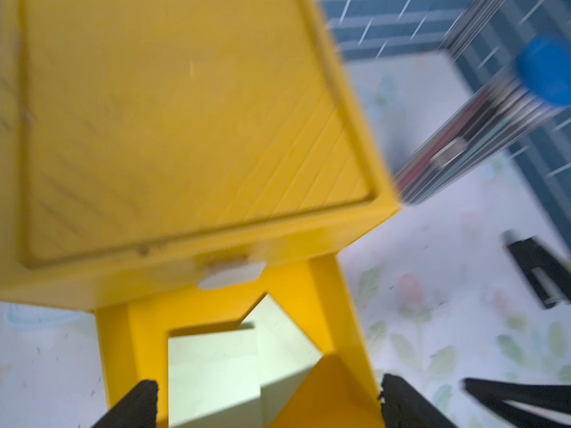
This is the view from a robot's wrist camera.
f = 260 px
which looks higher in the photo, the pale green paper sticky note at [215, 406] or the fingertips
The fingertips are higher in the photo.
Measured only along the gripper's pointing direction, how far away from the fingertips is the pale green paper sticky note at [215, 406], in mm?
Around 67 mm forward.
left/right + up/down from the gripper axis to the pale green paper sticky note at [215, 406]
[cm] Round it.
To line the gripper up with the pale green paper sticky note at [215, 406] in its own frame, it should move 4 cm left and 12 cm down.
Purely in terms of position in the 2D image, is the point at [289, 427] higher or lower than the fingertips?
In the 2D image, the point at [289, 427] appears lower than the fingertips.
